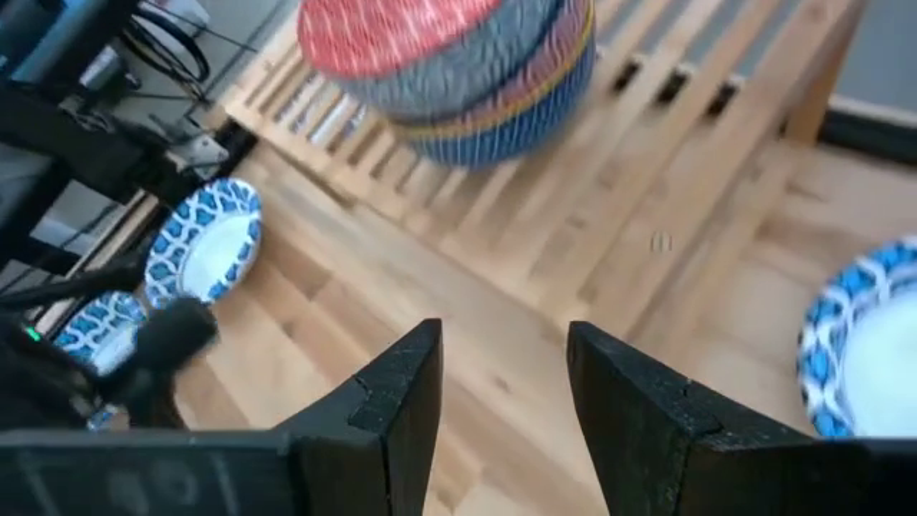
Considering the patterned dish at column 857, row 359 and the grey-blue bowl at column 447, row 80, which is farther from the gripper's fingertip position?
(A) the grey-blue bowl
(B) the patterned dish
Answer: (B) the patterned dish
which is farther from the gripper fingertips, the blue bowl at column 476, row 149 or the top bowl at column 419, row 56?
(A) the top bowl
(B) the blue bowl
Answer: (B) the blue bowl
